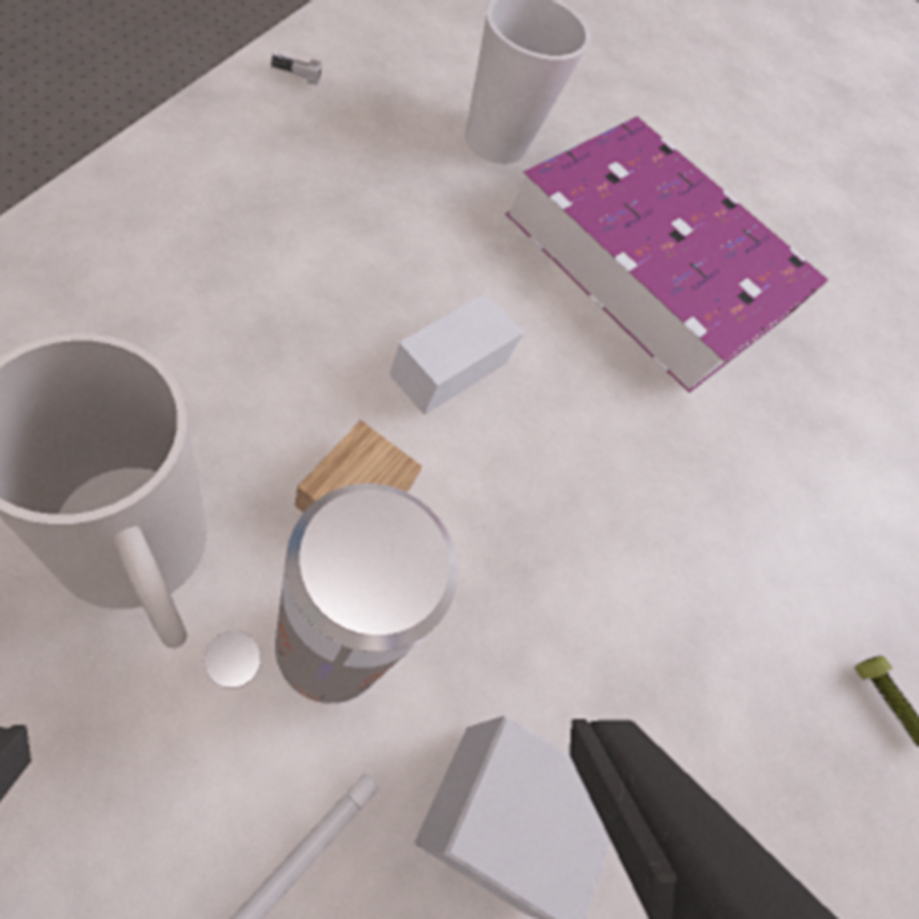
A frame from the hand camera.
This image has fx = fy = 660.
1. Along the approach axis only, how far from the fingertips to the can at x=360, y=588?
4 inches
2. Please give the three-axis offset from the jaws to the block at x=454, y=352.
2 inches right, 2 inches up and 11 inches forward
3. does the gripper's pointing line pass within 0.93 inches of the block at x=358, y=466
yes
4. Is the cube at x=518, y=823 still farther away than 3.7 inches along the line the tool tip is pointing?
yes
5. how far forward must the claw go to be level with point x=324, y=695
6 inches
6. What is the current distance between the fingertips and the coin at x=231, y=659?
9 inches
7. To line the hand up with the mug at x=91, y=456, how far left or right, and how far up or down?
5 inches left and 0 inches up
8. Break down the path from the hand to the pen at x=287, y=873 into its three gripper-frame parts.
1 inch left, 6 inches down and 5 inches forward
